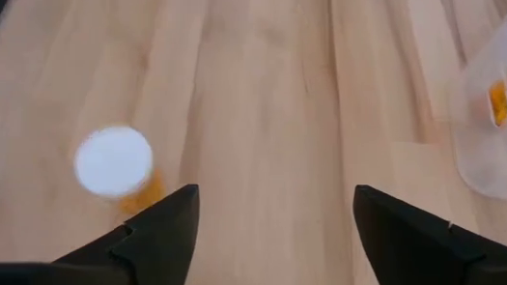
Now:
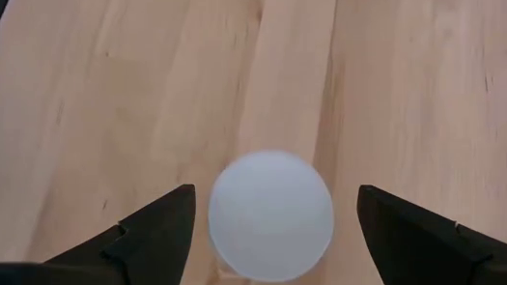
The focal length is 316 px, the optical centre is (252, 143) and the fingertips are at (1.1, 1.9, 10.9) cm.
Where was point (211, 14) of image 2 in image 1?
[113, 70]
